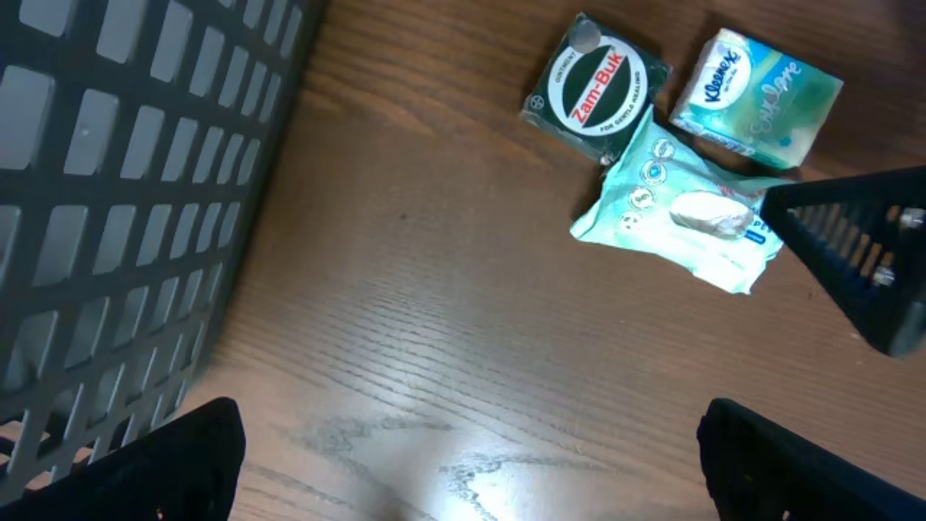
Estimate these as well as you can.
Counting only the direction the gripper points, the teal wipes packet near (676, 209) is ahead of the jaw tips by 18.7 centimeters.
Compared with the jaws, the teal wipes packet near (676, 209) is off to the right.
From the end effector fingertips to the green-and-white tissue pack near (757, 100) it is 25.9 centimeters.
